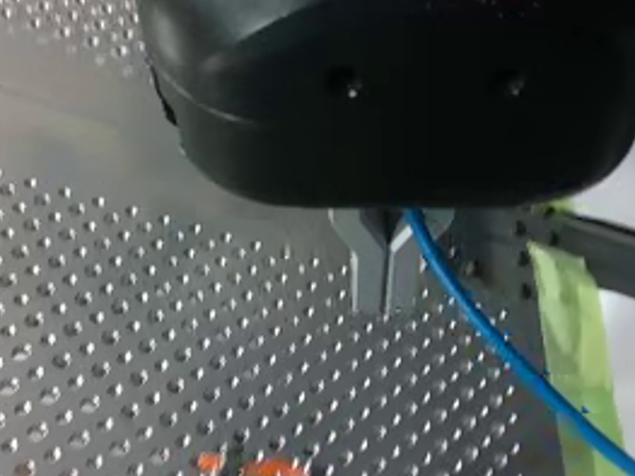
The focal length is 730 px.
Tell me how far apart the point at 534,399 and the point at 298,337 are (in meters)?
0.164

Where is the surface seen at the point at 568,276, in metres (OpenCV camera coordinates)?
(0.189, 0.029, 0.549)

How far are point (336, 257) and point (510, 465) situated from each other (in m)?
0.170

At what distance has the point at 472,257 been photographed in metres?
0.530

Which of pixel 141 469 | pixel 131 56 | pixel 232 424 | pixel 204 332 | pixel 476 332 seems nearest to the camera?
pixel 141 469

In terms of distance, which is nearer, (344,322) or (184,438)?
(184,438)

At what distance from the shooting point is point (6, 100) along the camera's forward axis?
47.6cm

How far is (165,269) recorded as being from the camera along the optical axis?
441mm

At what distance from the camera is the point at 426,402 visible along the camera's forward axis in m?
0.448

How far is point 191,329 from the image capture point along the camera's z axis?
1.390 feet

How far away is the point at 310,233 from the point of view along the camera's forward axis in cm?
49.5

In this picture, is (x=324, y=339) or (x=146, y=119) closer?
(x=324, y=339)

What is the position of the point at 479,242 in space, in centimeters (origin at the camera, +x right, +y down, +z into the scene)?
(12.0, 0.4, 54.3)

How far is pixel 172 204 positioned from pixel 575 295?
11.74 inches

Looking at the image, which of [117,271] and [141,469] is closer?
[141,469]

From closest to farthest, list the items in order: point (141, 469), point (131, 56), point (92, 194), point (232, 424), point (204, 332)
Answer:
point (141, 469), point (232, 424), point (204, 332), point (92, 194), point (131, 56)

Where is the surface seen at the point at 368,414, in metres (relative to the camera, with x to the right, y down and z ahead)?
(0.030, 0.104, 0.429)

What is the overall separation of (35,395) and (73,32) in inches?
10.96

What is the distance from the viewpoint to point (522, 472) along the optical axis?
1.440 feet

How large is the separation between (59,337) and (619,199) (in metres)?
0.474

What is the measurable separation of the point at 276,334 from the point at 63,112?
8.00 inches

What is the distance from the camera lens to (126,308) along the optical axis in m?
0.417

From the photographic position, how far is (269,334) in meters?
0.437
